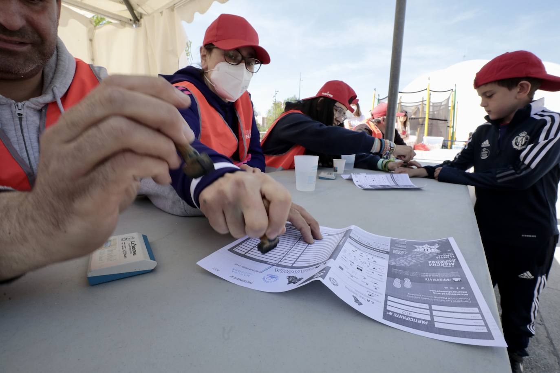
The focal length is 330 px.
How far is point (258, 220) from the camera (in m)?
0.493
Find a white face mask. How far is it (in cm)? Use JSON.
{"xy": [230, 80], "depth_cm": 106.5}
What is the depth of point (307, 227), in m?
0.642
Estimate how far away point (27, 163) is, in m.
0.680
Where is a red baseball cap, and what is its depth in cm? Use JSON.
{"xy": [234, 35], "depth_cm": 102.9}
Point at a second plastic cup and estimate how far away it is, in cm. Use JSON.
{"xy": [305, 172], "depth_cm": 101.2}
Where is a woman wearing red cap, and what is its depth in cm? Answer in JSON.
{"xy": [230, 134], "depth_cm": 110.2}
